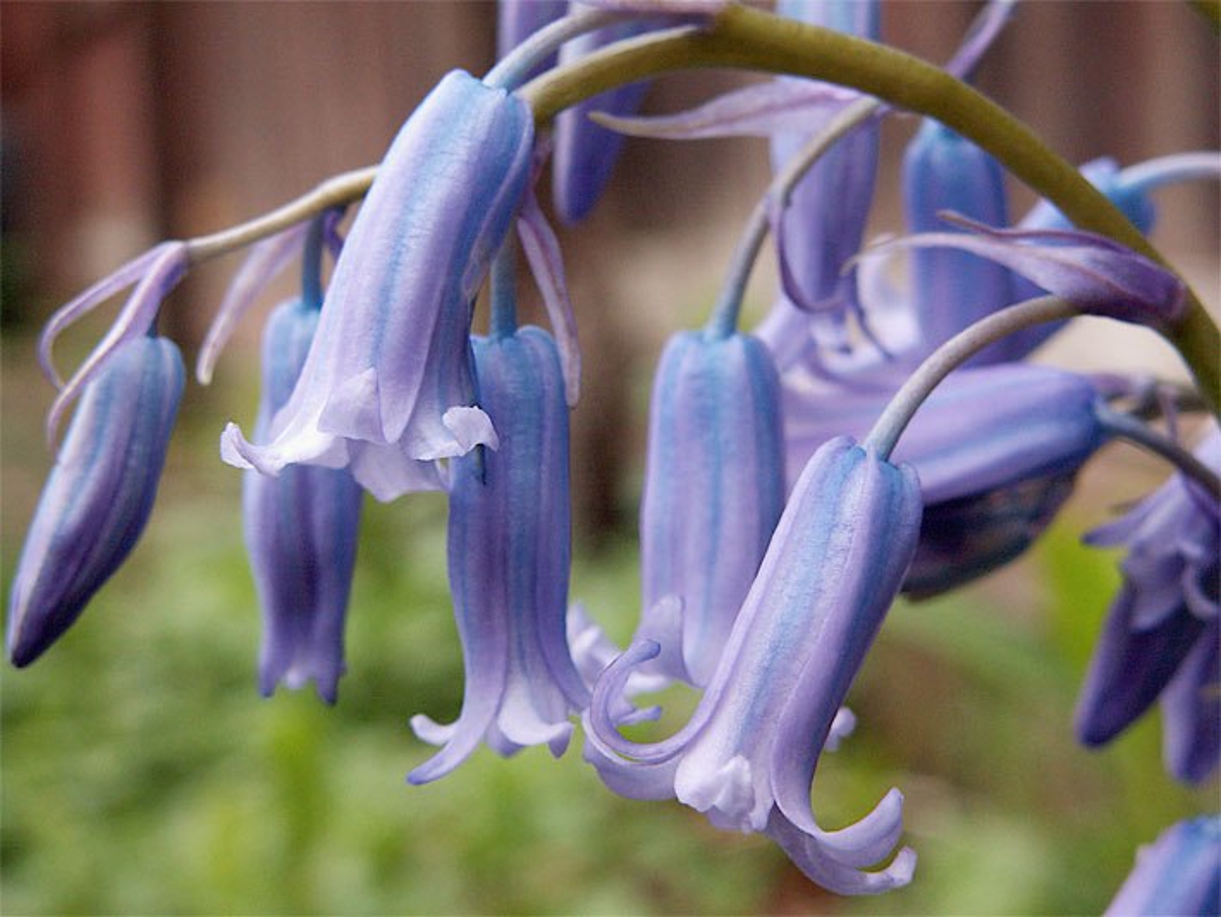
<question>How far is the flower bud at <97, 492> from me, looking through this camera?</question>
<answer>0.092 m.</answer>
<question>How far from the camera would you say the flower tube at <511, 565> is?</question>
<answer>0.091 m.</answer>
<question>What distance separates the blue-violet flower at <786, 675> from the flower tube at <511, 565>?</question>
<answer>0.014 m.</answer>
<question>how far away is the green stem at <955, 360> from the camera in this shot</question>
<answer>0.084 m.</answer>
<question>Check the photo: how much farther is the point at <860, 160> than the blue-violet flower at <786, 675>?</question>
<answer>0.022 m.</answer>
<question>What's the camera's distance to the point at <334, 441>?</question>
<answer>0.081 m.</answer>
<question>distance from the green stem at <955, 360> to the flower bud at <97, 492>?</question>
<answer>0.037 m.</answer>
